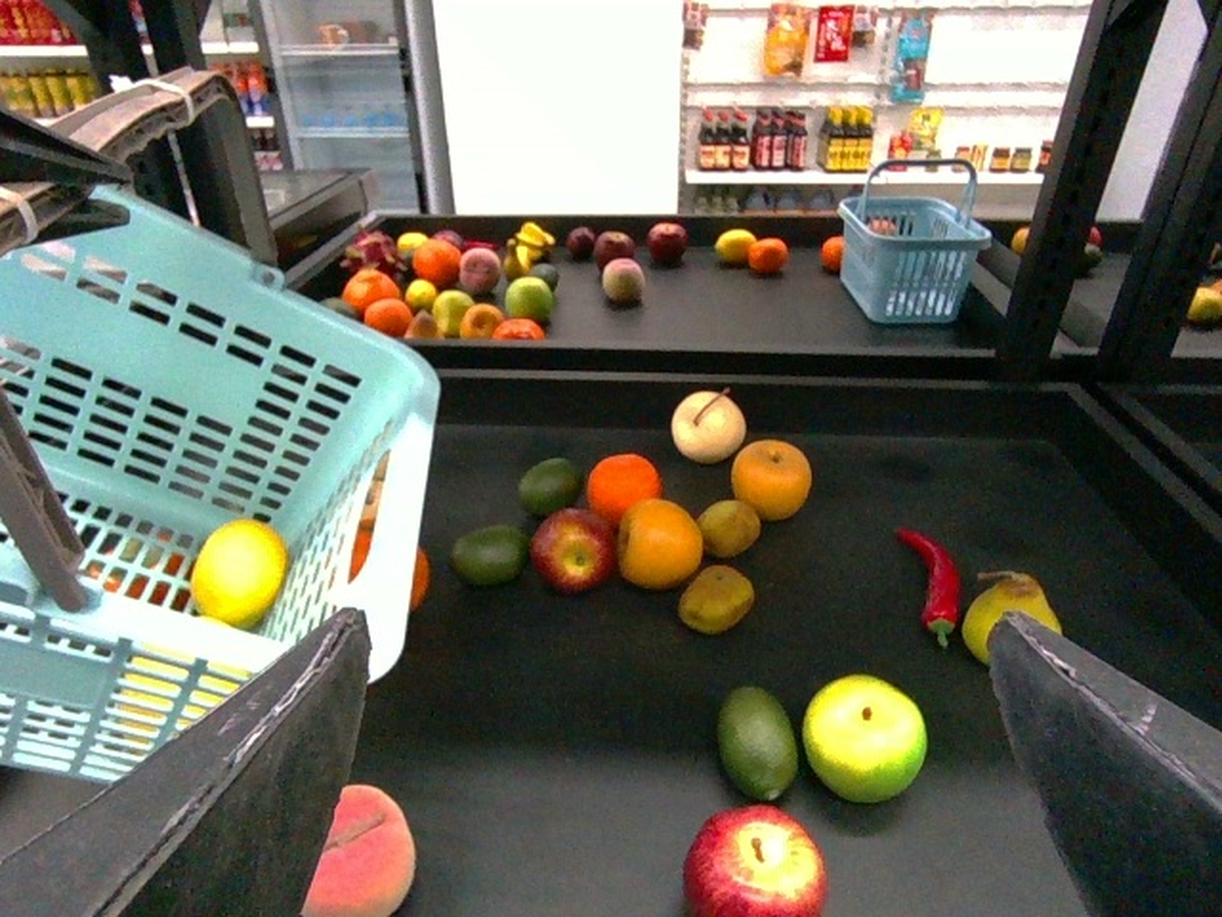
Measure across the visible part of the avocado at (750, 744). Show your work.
Physical size ≈ 5.4 cm
Opposite edges: (718, 744), (797, 744)
Apparent size = 797 - 718 = 79 px
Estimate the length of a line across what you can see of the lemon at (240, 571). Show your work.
Physical size ≈ 5.9 cm
Opposite edges: (197, 555), (282, 588)
Apparent size = sqrt((282 - 197)^2 + (588 - 555)^2) = 91 px
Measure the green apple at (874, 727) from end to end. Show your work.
Physical size ≈ 8.3 cm
Opposite edges: (821, 781), (906, 696)
Apparent size = sqrt((906 - 821)^2 + (781 - 696)^2) = 120 px
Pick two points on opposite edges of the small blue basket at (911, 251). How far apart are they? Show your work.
Physical size ≈ 25.6 cm
Opposite edges: (845, 244), (990, 240)
Apparent size = sqrt((990 - 845)^2 + (244 - 240)^2) = 145 px
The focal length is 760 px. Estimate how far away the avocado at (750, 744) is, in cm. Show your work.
Depth = focal length * physical size / apparent size = 760 * 5.4 / 79 = 51.9 cm
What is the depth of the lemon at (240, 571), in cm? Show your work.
Depth = focal length * physical size / apparent size = 760 * 5.9 / 91 = 49.3 cm
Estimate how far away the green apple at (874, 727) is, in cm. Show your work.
Depth = focal length * physical size / apparent size = 760 * 8.3 / 120 = 52.6 cm
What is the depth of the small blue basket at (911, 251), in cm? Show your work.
Depth = focal length * physical size / apparent size = 760 * 25.6 / 145 = 134.2 cm
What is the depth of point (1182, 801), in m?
0.070
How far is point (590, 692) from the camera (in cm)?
61.8
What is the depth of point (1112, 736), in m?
0.078
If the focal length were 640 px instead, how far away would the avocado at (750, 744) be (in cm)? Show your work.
Depth = focal length * physical size / apparent size = 640 * 5.4 / 79 = 43.7 cm
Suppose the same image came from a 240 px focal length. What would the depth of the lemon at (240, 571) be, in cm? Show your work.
Depth = focal length * physical size / apparent size = 240 * 5.9 / 91 = 15.6 cm
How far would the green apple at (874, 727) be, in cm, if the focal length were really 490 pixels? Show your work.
Depth = focal length * physical size / apparent size = 490 * 8.3 / 120 = 33.9 cm
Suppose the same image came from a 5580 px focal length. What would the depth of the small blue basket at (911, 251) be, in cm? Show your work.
Depth = focal length * physical size / apparent size = 5580 * 25.6 / 145 = 985.2 cm
